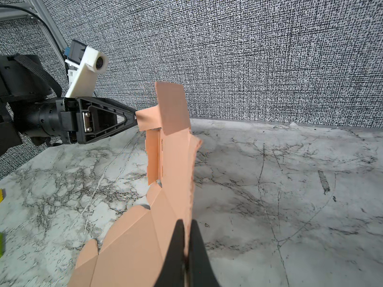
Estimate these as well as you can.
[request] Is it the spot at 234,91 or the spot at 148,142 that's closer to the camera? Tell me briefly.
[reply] The spot at 148,142.
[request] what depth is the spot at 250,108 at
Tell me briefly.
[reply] Roughly 456 mm from the viewpoint.
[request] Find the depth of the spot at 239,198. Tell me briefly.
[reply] About 286 mm.
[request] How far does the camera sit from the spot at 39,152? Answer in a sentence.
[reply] It's roughly 624 mm from the lens.
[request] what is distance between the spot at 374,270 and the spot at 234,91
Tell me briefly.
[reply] Looks like 386 mm.
